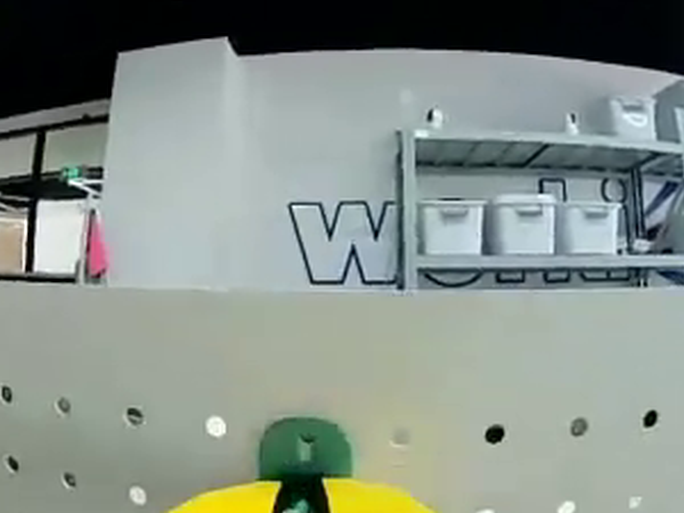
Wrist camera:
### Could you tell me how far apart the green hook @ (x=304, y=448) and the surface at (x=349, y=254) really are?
8.2 feet

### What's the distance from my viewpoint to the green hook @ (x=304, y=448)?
0.4 feet

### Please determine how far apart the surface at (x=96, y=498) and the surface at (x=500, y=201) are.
6.7 feet

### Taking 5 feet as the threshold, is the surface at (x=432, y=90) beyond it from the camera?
Yes

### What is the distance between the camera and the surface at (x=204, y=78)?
8.4 feet

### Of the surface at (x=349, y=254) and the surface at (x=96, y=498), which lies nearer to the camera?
The surface at (x=96, y=498)

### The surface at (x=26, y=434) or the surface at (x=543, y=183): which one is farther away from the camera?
The surface at (x=543, y=183)

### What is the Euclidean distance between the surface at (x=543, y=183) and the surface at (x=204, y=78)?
6.7 feet

